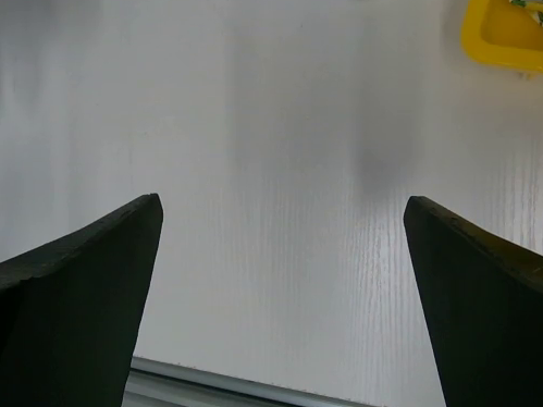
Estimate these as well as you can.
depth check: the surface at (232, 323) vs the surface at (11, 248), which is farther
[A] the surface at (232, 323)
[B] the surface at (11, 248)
B
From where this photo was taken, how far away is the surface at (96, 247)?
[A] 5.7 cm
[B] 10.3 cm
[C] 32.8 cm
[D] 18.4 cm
B
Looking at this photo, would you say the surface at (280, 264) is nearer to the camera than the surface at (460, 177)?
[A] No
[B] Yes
A
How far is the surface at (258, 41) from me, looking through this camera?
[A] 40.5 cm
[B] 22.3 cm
A
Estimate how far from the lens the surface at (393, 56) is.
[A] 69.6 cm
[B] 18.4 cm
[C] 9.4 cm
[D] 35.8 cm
D
